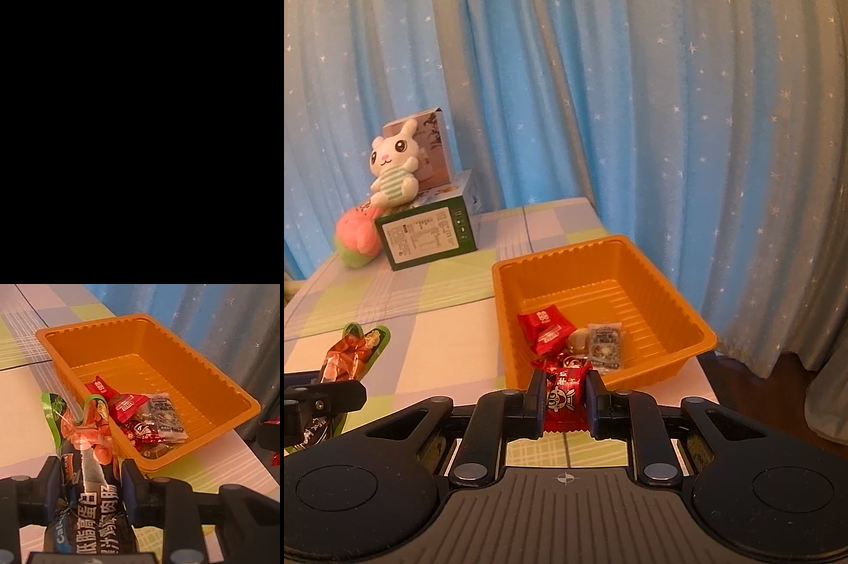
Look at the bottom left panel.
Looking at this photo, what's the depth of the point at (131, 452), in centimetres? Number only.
33
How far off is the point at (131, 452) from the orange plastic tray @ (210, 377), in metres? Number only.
0.21
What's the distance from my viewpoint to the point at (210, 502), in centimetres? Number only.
10
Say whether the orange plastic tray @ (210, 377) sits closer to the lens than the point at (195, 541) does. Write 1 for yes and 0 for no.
0
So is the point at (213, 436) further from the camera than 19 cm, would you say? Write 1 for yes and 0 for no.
1
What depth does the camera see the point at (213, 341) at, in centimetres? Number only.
123
